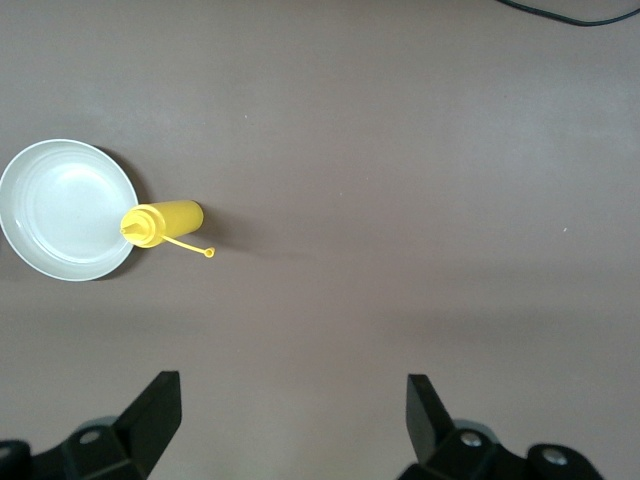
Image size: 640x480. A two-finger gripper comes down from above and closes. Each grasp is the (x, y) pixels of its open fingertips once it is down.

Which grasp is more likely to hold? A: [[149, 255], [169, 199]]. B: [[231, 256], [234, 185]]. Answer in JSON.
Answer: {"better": "A", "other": "slips"}

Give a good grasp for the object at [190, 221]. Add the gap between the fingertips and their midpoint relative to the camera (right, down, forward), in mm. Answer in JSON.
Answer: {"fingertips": [[134, 254], [174, 197]], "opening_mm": 82, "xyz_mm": [-190, -17, 436]}

